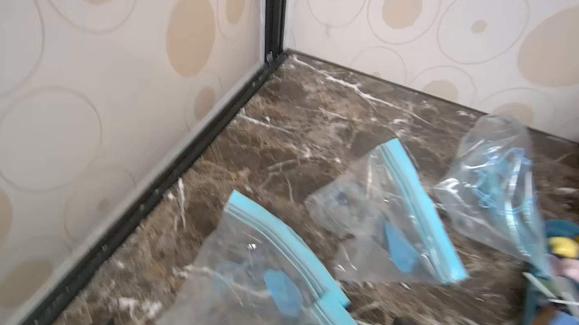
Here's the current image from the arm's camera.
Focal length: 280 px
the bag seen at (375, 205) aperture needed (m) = 0.11
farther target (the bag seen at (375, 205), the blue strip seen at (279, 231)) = bag
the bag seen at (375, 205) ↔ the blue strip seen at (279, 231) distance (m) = 0.13
